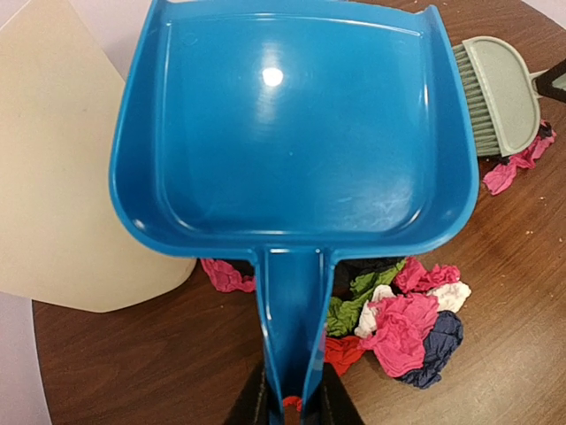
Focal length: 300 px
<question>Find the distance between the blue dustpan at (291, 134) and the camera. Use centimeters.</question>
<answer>10.3</answer>
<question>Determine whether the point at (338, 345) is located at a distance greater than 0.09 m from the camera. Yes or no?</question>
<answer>yes</answer>
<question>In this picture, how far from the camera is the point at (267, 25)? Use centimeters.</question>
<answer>10.2</answer>
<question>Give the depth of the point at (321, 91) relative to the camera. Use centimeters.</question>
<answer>10.3</answer>
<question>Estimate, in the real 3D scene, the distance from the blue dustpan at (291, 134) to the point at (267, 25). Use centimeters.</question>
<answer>4.9</answer>
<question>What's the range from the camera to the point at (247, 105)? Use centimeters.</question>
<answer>10.2</answer>
